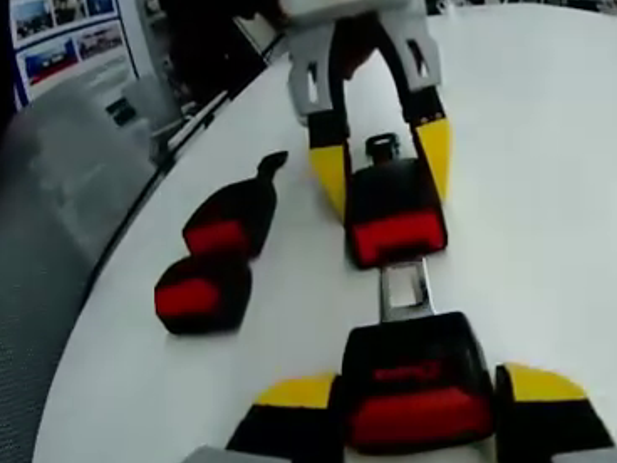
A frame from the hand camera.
In this image, the depth of the surface at x=515, y=393 is roughly 76 mm.
The surface at x=396, y=78 has a depth from the camera of 190 mm.
Judging by eye, the surface at x=599, y=368 is 93 mm from the camera.
Measured point to point, the surface at x=517, y=170 and the surface at x=388, y=240 are 118 mm apart.
Comparing the surface at x=517, y=170 with the surface at x=388, y=240, the object at greater depth is the surface at x=517, y=170.
The direct distance between the surface at x=599, y=368 and the surface at x=394, y=277 works out to 105 mm.
